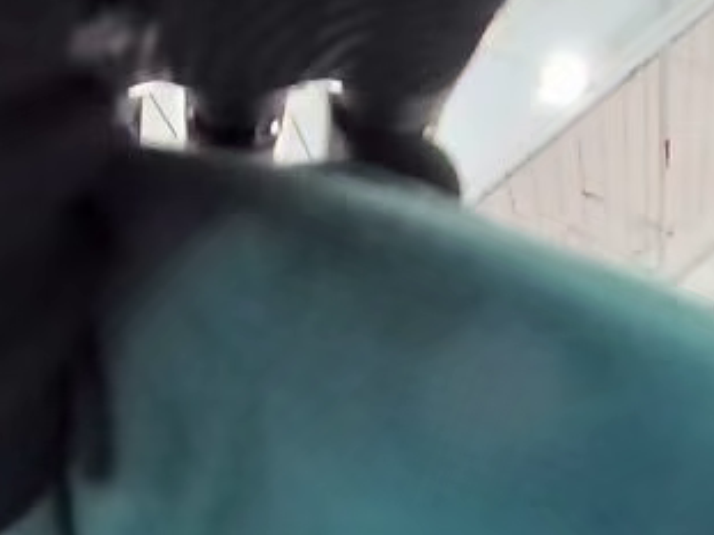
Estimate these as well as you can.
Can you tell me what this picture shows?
A blurry close-up of a large teal, cloth-like surface fills much of the view, with dark shapes and two small white pieces above it and a pale wall and a bright light at the upper right.
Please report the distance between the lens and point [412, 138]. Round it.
approximately 4 inches
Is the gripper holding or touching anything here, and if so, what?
It's too blurry and close to tell for sure, but the two white pieces at the top seem to be right up against the teal material.
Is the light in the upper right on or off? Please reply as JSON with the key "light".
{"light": "on"}
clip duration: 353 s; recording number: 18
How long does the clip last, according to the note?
353 s
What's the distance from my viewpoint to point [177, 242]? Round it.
approximately 3 inches
